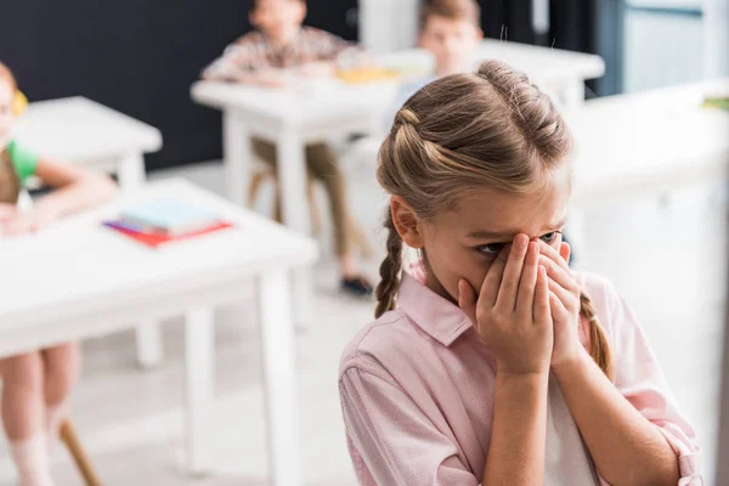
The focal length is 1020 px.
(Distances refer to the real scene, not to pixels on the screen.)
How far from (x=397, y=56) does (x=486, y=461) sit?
3.15m

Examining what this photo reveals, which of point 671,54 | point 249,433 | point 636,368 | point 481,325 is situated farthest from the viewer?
point 671,54

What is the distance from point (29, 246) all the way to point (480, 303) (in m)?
1.36

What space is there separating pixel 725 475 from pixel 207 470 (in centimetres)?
218

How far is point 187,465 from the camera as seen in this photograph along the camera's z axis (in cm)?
248

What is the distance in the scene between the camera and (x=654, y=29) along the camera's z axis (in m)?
4.54

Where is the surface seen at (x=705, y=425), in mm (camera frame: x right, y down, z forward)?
(828, 444, 2480)

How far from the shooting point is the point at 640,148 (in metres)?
2.56

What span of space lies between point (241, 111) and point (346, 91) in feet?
1.16

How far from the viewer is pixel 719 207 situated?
13.1ft

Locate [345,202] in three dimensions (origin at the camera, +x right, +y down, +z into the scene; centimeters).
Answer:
(-7, -14, 362)

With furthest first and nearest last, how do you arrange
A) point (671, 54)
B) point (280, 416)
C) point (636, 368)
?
point (671, 54)
point (280, 416)
point (636, 368)

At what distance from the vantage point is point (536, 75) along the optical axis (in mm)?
3461

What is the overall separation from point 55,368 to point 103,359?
953 mm

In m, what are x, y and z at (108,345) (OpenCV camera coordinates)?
(-0.80, 0.32, 3.19)

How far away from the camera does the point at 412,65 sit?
373 cm

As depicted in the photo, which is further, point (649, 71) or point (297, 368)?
point (649, 71)

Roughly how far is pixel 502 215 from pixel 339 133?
7.77ft

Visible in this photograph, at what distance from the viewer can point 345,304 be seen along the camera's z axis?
344 centimetres

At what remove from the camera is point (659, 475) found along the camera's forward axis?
959 millimetres

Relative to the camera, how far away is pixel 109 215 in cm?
216

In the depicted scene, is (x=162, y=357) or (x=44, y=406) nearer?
(x=44, y=406)

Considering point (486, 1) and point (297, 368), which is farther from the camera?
point (486, 1)
